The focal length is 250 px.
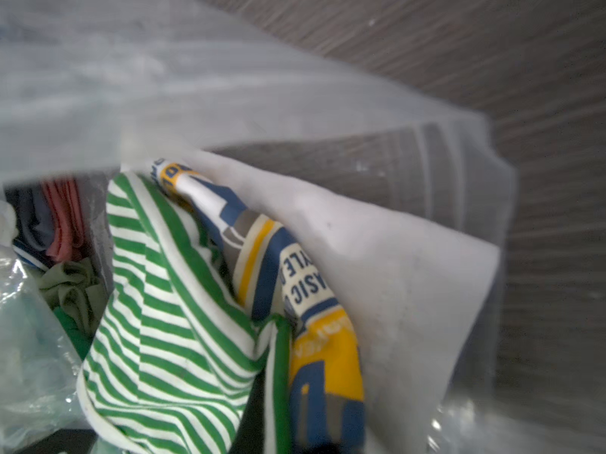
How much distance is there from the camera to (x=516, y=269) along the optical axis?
6.8cm

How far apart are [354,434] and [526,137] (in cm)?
7.9

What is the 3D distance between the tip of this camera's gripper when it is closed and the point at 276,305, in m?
0.02

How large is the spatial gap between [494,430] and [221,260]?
106 mm

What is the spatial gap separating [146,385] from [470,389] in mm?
135

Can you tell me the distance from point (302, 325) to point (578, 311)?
70 millimetres

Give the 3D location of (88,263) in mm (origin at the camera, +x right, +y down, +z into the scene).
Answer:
(-210, 34, 240)

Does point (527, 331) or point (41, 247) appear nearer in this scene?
point (527, 331)

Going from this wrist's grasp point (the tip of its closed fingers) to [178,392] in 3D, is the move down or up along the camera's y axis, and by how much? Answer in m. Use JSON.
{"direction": "down", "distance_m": 0.020}

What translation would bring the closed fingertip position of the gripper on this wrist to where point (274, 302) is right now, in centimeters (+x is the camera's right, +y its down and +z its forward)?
(-0.9, -2.4, 0.3)

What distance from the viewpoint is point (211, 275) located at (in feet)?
0.33

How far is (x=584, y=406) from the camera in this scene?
0.217 feet

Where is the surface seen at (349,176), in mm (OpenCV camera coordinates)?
(16, -16, 89)

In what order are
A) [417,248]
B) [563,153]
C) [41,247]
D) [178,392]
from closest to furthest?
[563,153] → [417,248] → [178,392] → [41,247]

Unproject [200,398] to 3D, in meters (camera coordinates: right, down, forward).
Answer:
(-0.046, 0.072, 0.113)

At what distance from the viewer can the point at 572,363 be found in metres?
0.07

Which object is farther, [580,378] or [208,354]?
[208,354]

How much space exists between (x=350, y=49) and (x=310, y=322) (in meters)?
0.08

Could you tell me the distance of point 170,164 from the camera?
112mm

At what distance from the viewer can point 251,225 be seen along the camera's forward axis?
9.8 centimetres

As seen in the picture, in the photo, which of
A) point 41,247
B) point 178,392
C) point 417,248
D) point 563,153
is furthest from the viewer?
point 41,247

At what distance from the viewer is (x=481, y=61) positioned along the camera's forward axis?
0.06 metres

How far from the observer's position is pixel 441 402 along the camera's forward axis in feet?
0.28

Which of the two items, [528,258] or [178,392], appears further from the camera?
[178,392]

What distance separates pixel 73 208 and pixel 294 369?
0.27 metres

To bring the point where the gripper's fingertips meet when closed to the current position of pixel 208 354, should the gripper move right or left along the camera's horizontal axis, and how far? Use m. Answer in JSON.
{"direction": "left", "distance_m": 0.034}

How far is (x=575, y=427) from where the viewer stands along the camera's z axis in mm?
68
